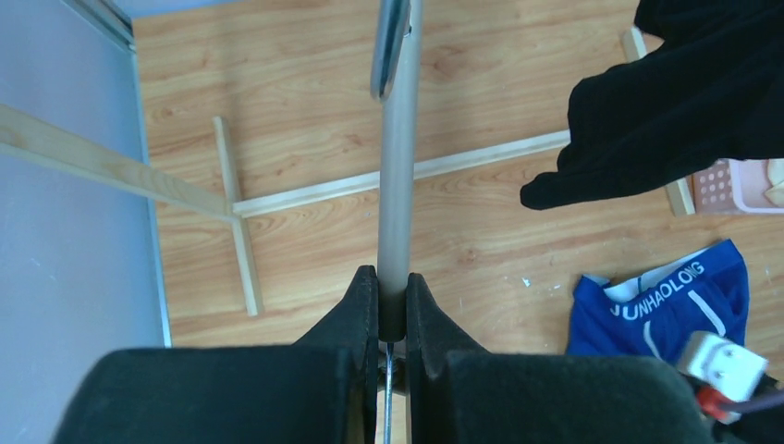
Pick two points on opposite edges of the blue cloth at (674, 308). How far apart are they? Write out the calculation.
Real size ≈ 22.8 cm
Endpoints: (569, 334), (748, 290)
Apparent size = √((748 − 569)² + (334 − 290)²) = 184 px
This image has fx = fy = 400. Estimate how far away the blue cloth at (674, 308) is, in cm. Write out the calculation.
Distance from the camera = focal length × real size ÷ apparent size = 400 × 22.8 ÷ 184 = 49.6 cm
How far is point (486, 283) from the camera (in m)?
0.535
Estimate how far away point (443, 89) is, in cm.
56.6
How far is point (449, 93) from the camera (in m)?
0.565
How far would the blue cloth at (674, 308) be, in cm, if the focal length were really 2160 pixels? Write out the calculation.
Distance from the camera = focal length × real size ÷ apparent size = 2160 × 22.8 ÷ 184 = 267.7 cm
